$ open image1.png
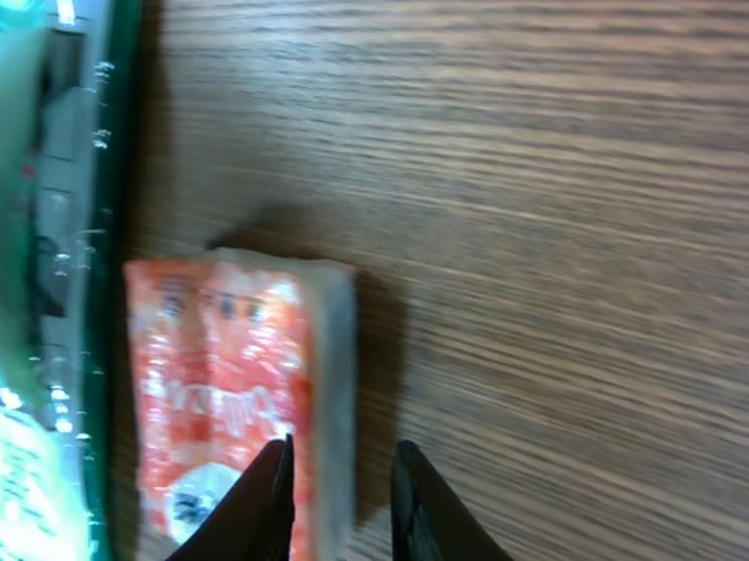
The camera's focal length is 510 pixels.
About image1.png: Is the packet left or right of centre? left
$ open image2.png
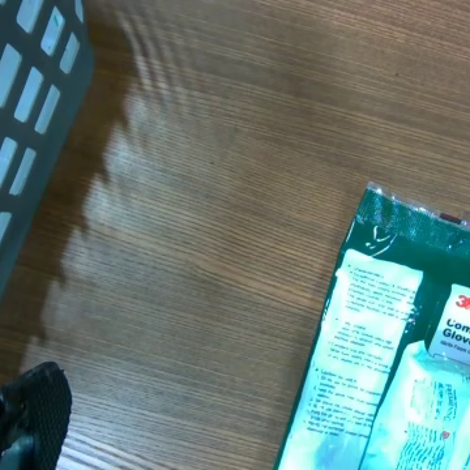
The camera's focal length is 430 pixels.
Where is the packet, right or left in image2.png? right
